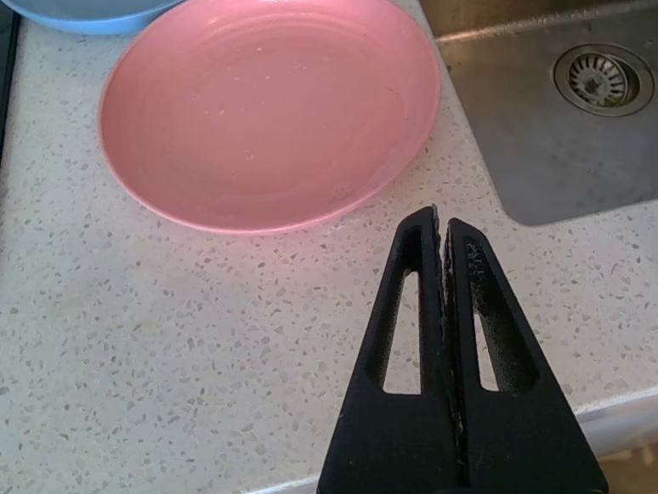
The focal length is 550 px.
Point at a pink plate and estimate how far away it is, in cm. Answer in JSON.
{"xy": [273, 93], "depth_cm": 37.1}
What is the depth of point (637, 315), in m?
0.280
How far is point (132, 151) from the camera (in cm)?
33.2
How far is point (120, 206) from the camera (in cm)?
33.2
